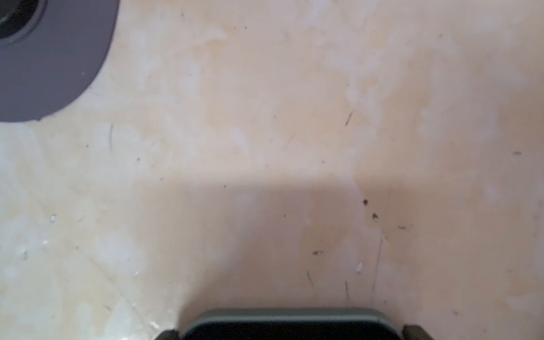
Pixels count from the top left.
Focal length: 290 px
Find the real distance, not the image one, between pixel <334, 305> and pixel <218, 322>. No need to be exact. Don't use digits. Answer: Four centimetres.
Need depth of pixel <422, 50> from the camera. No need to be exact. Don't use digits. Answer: Ten centimetres.
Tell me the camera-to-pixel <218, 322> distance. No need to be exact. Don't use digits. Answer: Nine centimetres.
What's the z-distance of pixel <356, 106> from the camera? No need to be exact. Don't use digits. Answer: Ten centimetres.
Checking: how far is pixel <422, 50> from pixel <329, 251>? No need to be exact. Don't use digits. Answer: Seven centimetres.
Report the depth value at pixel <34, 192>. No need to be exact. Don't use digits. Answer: Ten centimetres.
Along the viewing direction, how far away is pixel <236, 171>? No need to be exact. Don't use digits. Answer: Ten centimetres.
